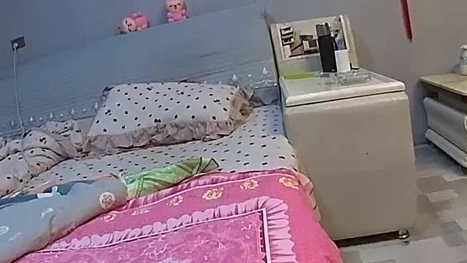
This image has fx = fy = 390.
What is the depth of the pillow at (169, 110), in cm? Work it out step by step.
True span ≈ 79.4 cm
Edge pixels: (93, 121), (248, 99)
Span in the image = √((248 − 93)² + (121 − 99)²) = 157 px
Depth = focal length × true span / span in the image = 390 × 79.4 / 157 = 197.2 cm
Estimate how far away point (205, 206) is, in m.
0.81
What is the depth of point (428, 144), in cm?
235.7
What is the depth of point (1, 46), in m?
2.60
